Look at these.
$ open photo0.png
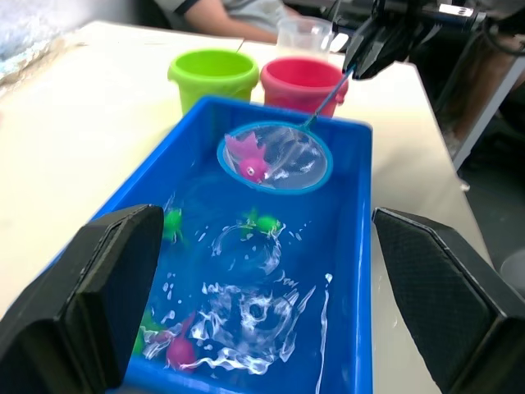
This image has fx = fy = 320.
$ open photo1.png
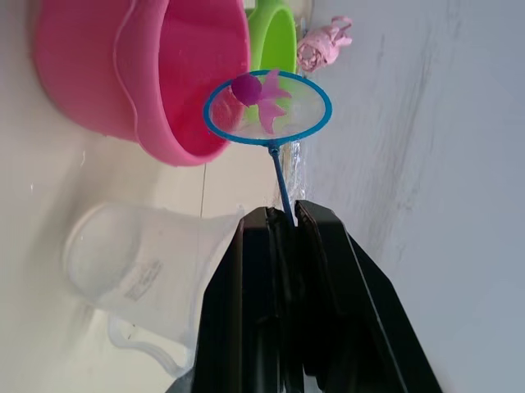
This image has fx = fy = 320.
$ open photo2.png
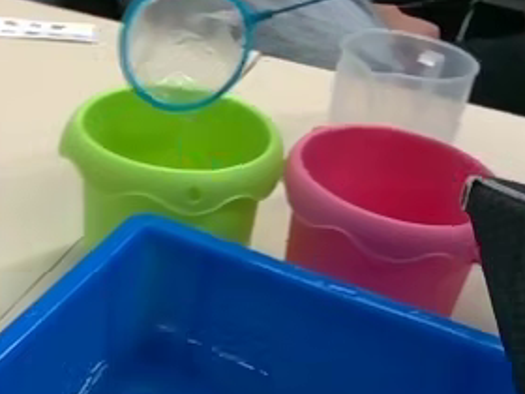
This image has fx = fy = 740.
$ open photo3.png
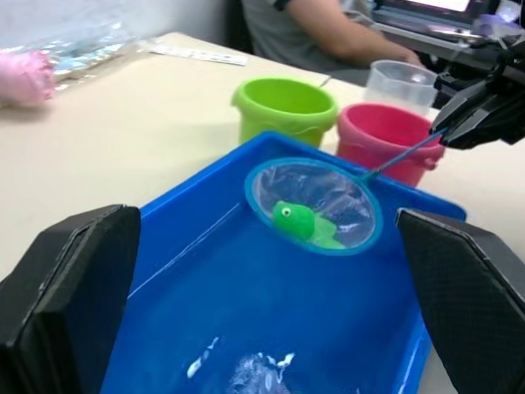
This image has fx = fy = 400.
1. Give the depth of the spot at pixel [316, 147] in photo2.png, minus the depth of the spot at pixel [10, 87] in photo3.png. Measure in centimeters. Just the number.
-9
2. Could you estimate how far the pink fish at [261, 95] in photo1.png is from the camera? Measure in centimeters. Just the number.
18
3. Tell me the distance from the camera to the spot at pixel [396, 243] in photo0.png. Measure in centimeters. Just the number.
9
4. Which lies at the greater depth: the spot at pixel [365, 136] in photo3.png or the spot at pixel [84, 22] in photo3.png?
spot at pixel [84, 22] in photo3.png
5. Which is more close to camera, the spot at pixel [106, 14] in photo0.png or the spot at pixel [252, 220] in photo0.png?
spot at pixel [252, 220] in photo0.png
